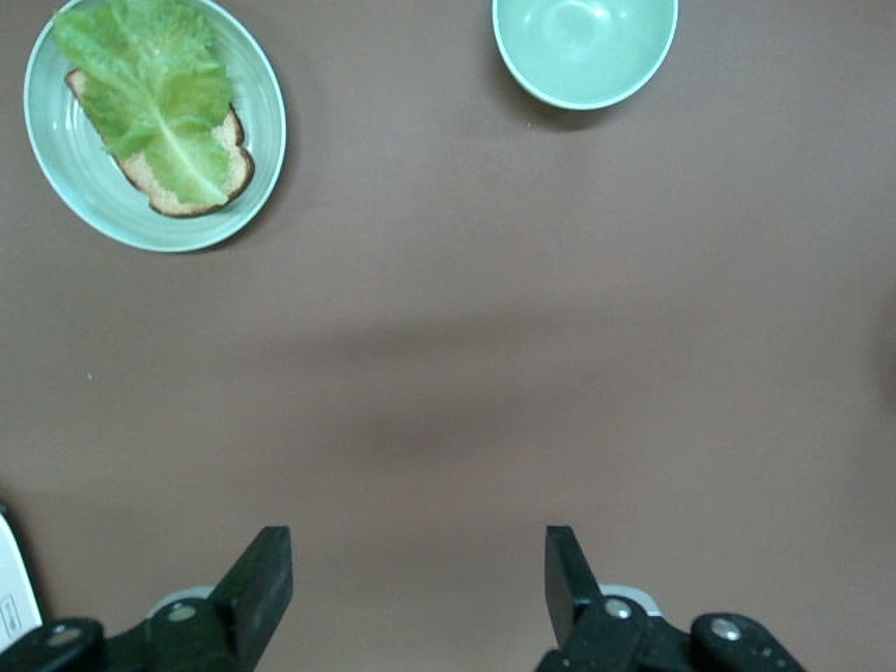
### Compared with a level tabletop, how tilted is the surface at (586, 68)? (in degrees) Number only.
12

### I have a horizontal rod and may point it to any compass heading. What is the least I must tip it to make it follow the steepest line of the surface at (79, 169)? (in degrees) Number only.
10

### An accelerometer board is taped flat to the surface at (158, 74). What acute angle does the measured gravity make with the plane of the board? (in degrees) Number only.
80

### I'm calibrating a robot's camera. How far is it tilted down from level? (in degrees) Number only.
78

